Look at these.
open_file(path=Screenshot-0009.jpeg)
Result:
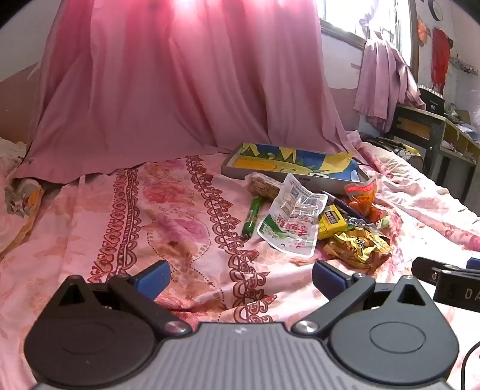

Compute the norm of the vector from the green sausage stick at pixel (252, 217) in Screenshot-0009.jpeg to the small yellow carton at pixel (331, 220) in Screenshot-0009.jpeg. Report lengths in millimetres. 136
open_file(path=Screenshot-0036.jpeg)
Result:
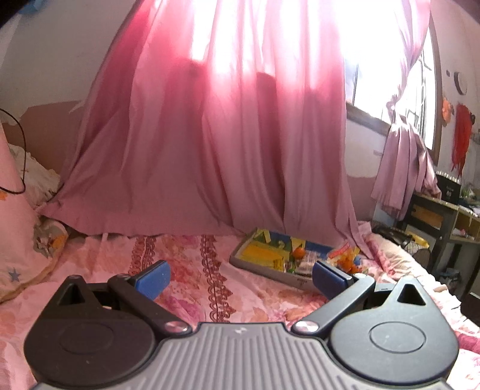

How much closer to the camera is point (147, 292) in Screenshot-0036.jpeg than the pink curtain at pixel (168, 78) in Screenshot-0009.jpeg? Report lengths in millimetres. 491
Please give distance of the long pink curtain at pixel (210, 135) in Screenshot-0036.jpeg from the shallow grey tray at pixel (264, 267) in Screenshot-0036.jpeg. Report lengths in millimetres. 440
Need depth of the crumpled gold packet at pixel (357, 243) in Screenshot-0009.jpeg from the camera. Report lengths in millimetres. 300
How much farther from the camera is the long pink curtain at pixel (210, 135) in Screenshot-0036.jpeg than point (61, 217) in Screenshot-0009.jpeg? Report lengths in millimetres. 382
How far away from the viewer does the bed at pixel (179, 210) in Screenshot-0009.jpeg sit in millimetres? 387
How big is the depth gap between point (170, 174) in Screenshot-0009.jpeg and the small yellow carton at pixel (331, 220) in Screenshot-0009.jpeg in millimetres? 140
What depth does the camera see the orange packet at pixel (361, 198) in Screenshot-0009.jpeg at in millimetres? 418
